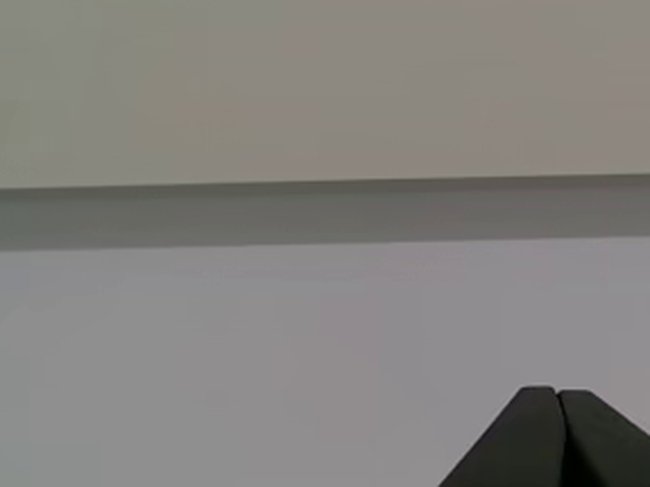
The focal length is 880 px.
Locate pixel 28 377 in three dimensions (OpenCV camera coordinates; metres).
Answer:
(-0.188, 0.087, 0.601)

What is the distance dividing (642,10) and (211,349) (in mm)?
332

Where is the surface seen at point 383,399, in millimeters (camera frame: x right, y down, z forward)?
(39, 101, 568)

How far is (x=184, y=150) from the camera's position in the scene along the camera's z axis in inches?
18.59

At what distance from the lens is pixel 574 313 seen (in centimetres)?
53.0

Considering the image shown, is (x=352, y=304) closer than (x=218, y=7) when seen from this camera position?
No

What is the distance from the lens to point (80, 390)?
59.9 centimetres

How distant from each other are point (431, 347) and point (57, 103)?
0.26 m

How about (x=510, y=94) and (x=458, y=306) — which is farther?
(x=458, y=306)

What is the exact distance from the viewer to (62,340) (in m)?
0.59

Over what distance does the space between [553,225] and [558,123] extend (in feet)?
0.31

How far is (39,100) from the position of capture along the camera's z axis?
1.562 feet

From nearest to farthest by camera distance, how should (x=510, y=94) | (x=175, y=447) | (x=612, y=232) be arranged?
(x=510, y=94) < (x=612, y=232) < (x=175, y=447)

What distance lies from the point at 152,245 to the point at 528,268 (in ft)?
0.75

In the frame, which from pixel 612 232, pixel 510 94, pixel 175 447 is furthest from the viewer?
pixel 175 447

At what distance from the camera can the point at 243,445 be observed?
23.37 inches

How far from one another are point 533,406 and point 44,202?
50.3cm

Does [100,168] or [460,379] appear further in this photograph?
[460,379]

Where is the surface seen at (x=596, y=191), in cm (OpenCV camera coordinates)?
(16.0, -3.1, 50.2)

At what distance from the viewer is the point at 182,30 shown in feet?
1.48

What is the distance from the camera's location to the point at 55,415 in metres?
0.61

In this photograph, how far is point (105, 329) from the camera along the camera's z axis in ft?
1.91

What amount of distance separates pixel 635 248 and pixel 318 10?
0.23 meters
